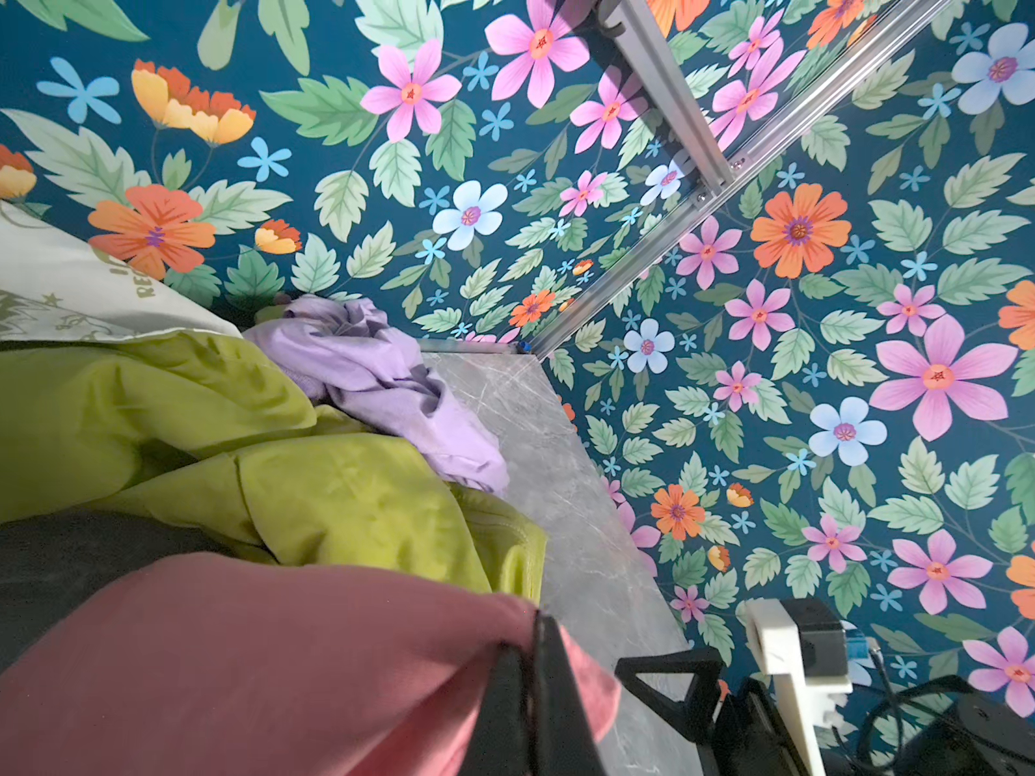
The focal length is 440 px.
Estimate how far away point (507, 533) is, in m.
0.347
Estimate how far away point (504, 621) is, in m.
0.089
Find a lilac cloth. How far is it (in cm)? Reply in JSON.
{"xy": [353, 361], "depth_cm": 34.3}
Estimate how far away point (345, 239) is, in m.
0.412
